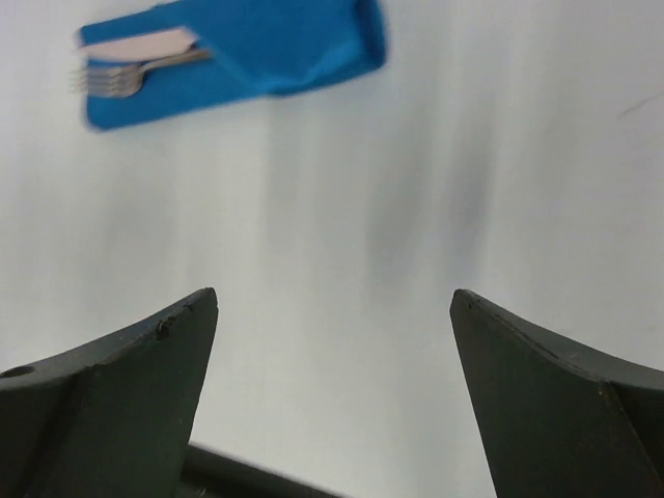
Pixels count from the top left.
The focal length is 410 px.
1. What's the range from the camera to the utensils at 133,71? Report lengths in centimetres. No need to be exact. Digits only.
33
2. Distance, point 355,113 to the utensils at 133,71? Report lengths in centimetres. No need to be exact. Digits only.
19
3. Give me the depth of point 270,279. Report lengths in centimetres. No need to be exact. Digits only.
32
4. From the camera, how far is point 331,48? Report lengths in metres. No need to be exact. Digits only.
0.26
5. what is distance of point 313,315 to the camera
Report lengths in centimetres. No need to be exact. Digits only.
31
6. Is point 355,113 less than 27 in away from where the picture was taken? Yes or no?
Yes.
